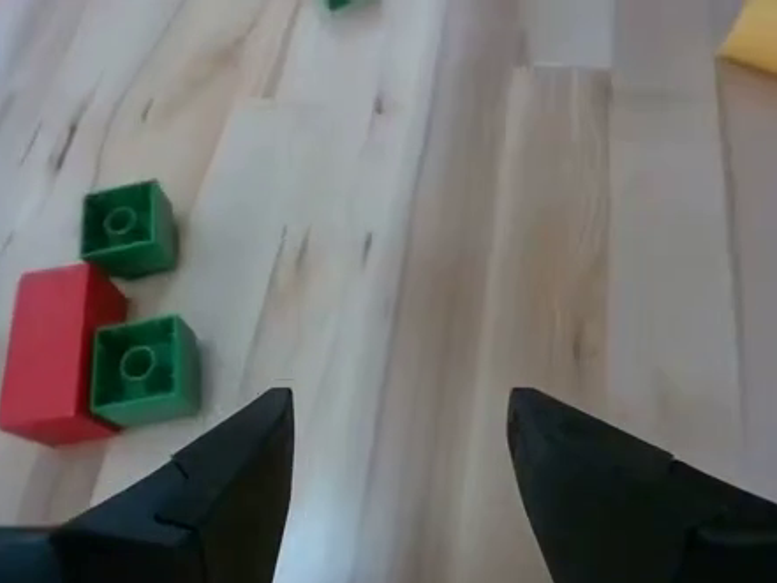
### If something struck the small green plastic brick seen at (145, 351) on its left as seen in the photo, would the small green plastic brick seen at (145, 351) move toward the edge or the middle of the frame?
the middle

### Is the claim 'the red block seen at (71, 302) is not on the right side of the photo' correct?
yes

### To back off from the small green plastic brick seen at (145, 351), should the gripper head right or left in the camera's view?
right

